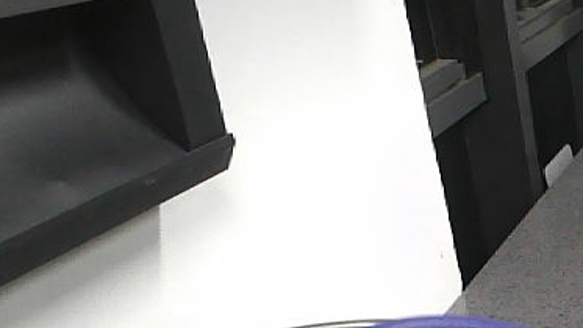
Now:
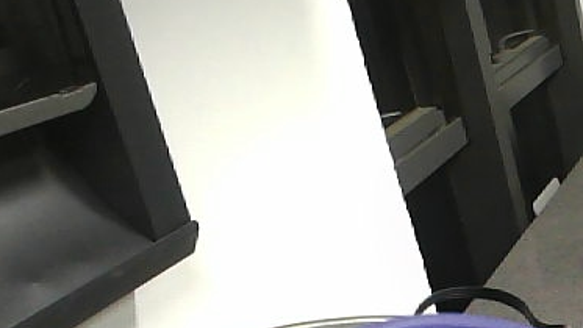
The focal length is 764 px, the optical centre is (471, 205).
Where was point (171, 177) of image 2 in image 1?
[209, 85]
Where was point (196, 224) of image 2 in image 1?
[232, 138]
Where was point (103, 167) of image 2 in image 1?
[137, 65]
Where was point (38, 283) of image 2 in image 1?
[63, 183]
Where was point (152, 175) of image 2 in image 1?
[189, 79]
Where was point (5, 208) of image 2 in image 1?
[29, 99]
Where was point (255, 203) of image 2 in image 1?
[286, 129]
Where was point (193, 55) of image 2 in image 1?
out of view
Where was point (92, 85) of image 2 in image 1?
out of view
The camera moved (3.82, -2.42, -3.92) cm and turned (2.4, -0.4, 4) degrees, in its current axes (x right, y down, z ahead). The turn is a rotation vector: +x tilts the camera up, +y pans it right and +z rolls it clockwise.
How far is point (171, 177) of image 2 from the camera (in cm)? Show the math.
In image 1: (209, 85)
Lens distortion: small
With the camera's turn undone = (209, 85) rotated by (-2.4, 0.4, -4) degrees = (210, 136)
Disparity in y = 136 − 177 = -41 px
Pixels from centre = 136 − 205 = -69 px
Depth = (focal length × move down − pixels from centre × move ahead) ÷ disparity = (764 × (-2.42) − (-69) × (-3.92)) ÷ (-41) = (-1848.88 − 270.48) ÷ (-41) = -2119.36 ÷ (-41) = 51.7 cm
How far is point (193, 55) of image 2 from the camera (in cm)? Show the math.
In image 1: out of view, so can't triangulate
Estimated depth ≈ 62.4 cm
